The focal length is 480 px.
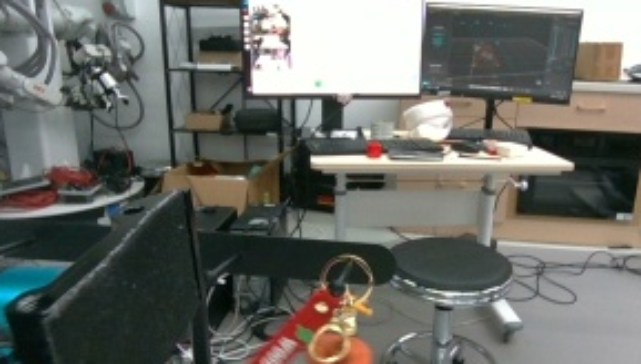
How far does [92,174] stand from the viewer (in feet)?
9.09

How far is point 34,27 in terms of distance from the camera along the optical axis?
2580 mm

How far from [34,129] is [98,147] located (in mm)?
731

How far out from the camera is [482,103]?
2165mm

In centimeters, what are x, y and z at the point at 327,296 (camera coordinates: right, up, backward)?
(0.5, -6.5, -27.7)

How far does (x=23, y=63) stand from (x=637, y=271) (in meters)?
3.17

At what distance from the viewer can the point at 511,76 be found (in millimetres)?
1647

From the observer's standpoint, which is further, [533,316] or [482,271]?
[533,316]

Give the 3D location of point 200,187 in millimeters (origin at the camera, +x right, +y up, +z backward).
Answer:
(-604, -29, -2556)

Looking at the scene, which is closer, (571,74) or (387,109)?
(571,74)

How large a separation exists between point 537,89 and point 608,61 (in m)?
0.83

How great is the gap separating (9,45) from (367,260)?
2870mm

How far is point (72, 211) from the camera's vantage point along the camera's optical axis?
2.57 meters

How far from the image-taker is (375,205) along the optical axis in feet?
6.16

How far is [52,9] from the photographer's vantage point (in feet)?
8.90

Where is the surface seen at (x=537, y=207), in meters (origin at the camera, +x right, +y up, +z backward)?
(1.144, -0.134, -2.423)

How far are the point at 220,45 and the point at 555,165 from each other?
88.67 inches

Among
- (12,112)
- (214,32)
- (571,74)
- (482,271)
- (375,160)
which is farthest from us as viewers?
(214,32)

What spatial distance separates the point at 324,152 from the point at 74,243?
1204 mm

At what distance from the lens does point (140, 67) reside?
127.89 inches

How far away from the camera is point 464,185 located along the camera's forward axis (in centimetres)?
211.8

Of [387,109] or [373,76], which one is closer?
[373,76]

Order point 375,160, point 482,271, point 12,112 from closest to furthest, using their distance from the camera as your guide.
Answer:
point 482,271
point 375,160
point 12,112
